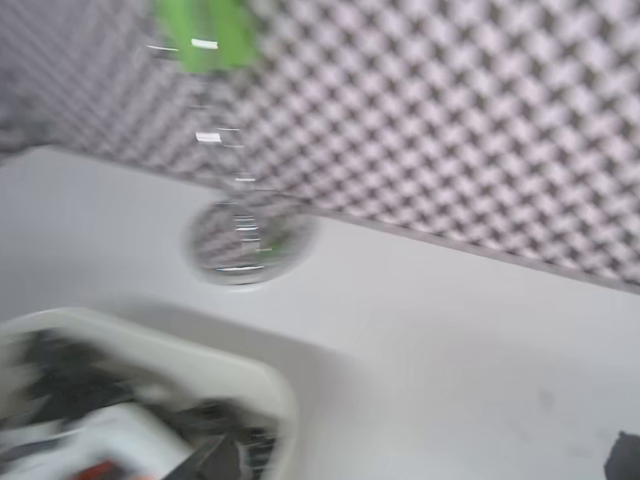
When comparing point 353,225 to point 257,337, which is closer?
point 257,337

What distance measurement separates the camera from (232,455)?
0.10 metres

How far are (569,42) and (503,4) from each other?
0.07m

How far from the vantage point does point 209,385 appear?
0.33 m

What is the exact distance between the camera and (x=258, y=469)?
29.2 centimetres

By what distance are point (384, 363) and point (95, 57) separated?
54.1cm

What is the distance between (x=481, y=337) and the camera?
39.2 centimetres

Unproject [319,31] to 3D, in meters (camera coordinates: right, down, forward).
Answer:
(0.002, -0.210, 0.413)

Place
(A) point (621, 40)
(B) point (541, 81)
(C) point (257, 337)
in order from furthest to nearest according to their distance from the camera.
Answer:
(C) point (257, 337), (B) point (541, 81), (A) point (621, 40)

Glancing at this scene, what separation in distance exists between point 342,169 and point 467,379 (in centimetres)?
28.2

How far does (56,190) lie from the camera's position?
0.62 meters

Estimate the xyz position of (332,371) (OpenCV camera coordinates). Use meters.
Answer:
(0.015, 0.120, 0.385)

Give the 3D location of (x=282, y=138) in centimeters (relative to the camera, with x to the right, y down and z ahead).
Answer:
(-4.5, -12.6, 52.0)

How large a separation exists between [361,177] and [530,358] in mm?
282

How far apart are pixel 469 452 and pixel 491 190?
0.862 ft

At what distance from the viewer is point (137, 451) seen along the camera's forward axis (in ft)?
0.97

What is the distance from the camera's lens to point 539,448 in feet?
1.02

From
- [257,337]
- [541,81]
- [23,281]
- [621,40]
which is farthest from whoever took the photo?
[23,281]

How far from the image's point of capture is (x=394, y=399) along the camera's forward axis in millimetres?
358

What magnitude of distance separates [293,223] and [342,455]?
0.27 meters

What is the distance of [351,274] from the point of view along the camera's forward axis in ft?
1.54

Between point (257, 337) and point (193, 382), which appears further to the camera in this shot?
point (257, 337)

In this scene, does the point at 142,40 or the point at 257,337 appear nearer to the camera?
the point at 257,337
